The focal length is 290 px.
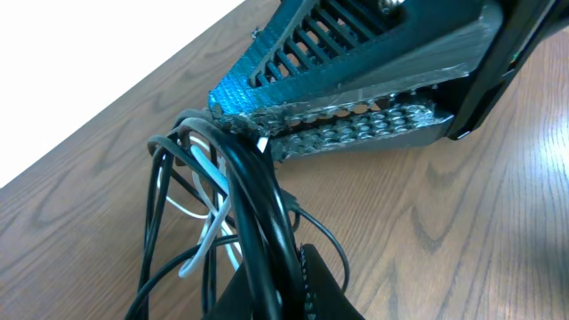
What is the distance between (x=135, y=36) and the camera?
51.3 centimetres

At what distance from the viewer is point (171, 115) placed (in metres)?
0.496

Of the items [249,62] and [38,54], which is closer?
[249,62]

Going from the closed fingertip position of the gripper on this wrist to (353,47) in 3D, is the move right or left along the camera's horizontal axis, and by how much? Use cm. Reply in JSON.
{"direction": "right", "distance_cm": 1.9}

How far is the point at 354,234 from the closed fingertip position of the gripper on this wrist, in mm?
278

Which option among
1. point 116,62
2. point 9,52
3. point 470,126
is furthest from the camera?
point 116,62

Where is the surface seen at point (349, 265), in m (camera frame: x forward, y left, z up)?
(0.332, -0.073, -0.121)

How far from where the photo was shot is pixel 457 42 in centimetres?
6.7

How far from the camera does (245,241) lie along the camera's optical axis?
7.3cm

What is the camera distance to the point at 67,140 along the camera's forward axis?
47.2 centimetres

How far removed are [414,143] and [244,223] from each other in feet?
0.241

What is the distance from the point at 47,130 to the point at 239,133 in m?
0.509

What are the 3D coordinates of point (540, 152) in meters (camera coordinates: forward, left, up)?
(0.411, -0.366, 0.012)

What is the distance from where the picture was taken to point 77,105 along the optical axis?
472mm

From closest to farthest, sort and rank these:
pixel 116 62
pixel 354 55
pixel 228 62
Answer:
1. pixel 354 55
2. pixel 116 62
3. pixel 228 62

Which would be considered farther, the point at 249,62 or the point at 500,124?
the point at 500,124

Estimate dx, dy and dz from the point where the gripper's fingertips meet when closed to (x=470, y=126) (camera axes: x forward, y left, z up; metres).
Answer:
(0.029, -0.081, 0.048)

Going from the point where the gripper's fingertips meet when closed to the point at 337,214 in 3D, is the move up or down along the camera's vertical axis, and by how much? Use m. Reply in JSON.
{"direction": "down", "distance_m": 0.036}

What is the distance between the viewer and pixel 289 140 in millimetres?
104

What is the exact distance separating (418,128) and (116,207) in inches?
16.19

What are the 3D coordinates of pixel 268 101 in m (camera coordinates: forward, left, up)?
(0.083, 0.005, 0.017)

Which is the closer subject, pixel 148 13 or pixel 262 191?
pixel 262 191

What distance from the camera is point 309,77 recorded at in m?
0.080

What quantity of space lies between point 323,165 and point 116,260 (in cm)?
29.2

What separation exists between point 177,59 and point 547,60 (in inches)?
28.01

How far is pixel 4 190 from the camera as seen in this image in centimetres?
41.9
